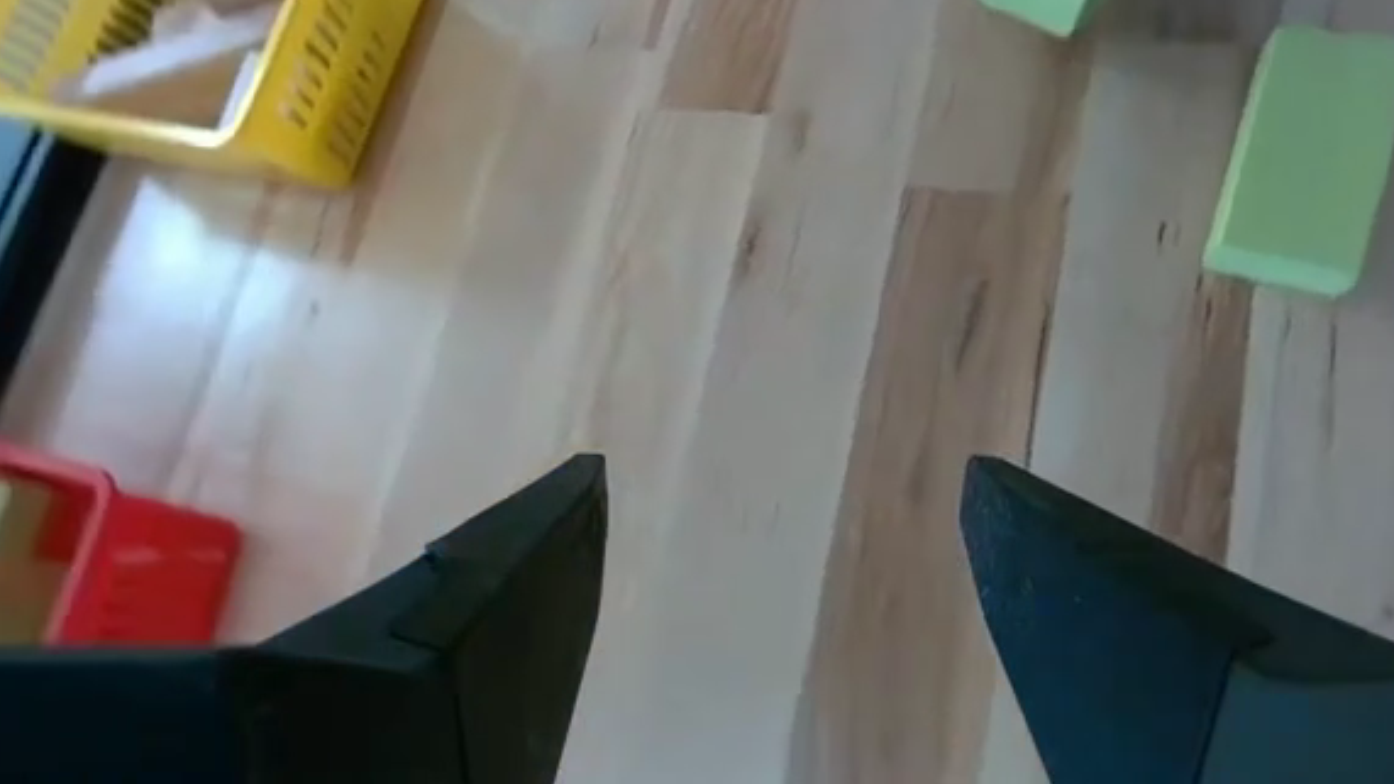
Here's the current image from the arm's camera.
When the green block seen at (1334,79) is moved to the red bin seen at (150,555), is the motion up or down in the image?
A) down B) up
A) down
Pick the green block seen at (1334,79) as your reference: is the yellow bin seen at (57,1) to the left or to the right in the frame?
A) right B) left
B) left
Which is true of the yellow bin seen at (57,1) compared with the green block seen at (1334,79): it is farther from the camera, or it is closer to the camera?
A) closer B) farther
B) farther
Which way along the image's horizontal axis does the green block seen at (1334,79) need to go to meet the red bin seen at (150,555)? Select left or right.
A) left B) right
A) left
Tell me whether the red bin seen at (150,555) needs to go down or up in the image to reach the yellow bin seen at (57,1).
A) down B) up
B) up
